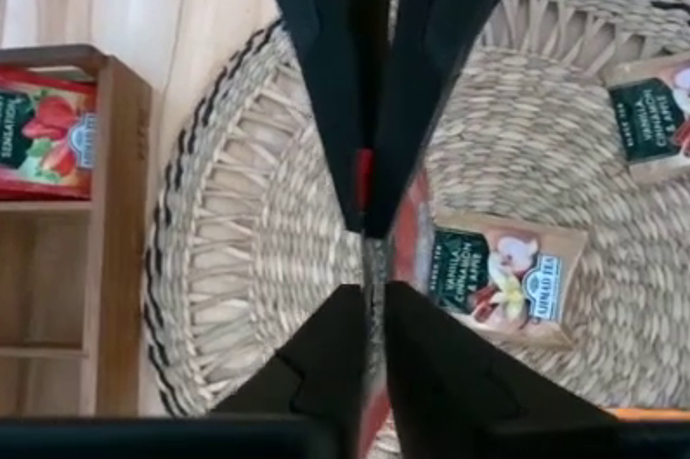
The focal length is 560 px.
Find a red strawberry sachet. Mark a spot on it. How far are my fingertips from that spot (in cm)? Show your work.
Where the fingertips would meet: pixel (376, 311), depth ≈ 11.0 cm
Red strawberry sachet: pixel (30, 109), depth ≈ 30.0 cm
Ahead = object depth - fingertip depth = 30.0 - 11.0 = 19.0 cm
Right of the fingertips ≈ -16.8 cm
Down from the fingertips ≈ -7.5 cm
Distance = √(ahead² + right² + down²) = √(19.0² + (-16.8)² + (-7.5)²) = 26.4 cm
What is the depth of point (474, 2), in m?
0.090
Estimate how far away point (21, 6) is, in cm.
37.0
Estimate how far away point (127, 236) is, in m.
0.319
